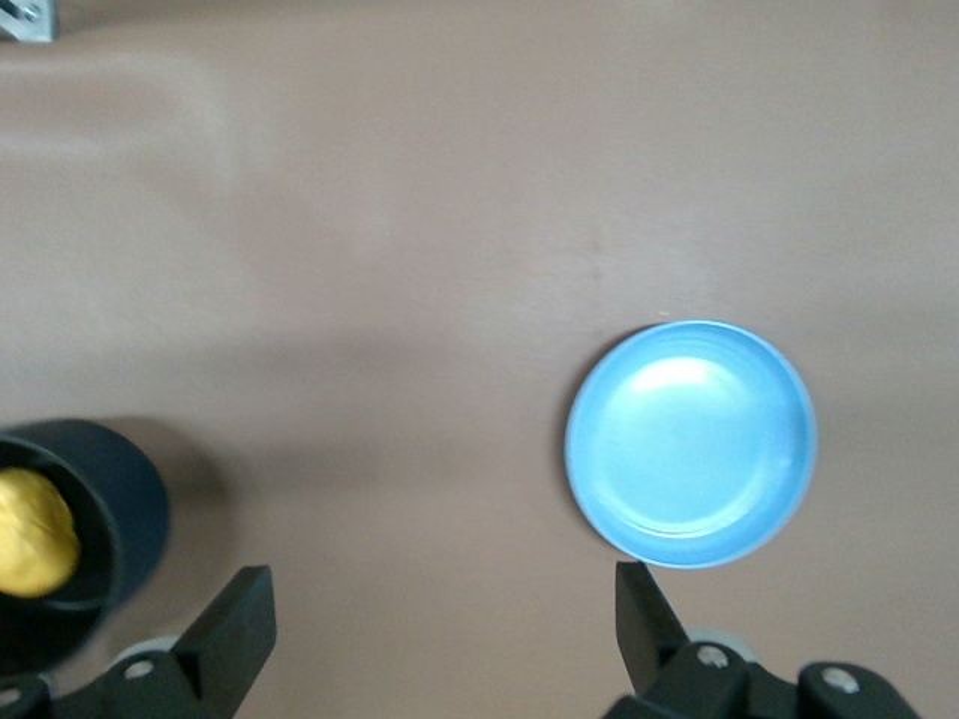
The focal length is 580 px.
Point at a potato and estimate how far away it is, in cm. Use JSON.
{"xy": [30, 531], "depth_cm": 41.4}
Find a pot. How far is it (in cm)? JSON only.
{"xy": [113, 502], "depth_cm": 38.7}
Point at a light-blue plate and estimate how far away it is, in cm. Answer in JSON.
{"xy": [690, 444], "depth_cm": 46.8}
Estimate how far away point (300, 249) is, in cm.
45.1
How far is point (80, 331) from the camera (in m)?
0.448
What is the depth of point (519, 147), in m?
0.452
